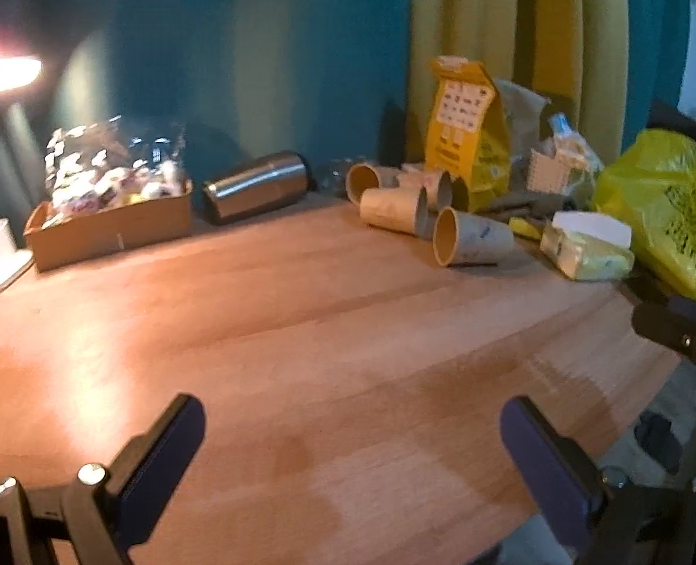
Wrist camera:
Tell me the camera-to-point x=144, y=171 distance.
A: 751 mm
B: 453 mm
B
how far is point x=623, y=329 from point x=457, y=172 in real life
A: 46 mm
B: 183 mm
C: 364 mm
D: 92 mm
C
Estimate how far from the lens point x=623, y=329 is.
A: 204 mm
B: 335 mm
B
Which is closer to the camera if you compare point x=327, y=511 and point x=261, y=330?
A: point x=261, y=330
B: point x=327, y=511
B
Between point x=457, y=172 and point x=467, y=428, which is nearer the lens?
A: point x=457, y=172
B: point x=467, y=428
B
